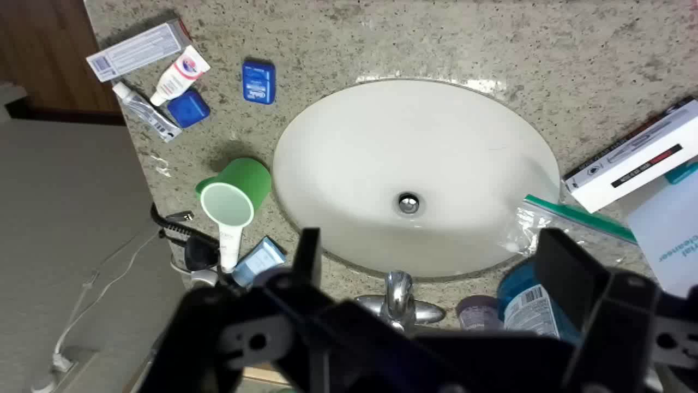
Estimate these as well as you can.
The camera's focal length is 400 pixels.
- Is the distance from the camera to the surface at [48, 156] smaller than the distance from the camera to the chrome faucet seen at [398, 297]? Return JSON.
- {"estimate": false}
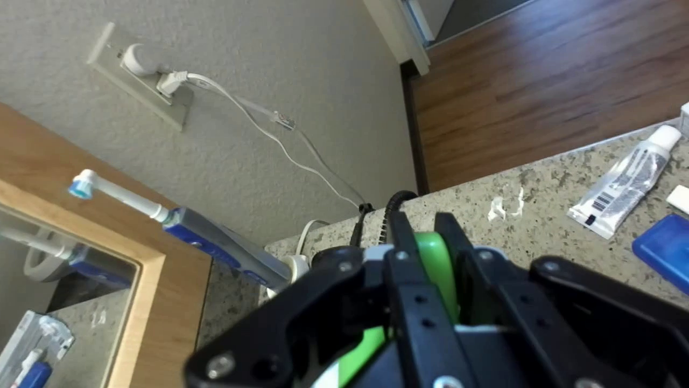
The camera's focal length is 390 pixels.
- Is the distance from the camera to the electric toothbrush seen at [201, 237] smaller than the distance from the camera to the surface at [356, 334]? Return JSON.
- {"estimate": false}
